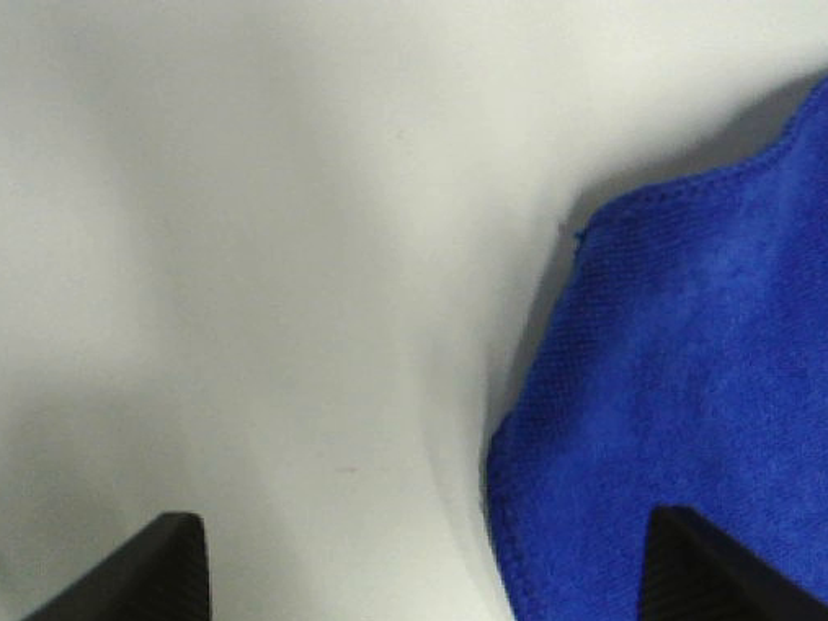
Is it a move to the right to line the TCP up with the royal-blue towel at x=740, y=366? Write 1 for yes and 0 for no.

1

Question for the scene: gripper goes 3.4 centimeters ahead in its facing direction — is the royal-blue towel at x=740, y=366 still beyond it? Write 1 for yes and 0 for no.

1

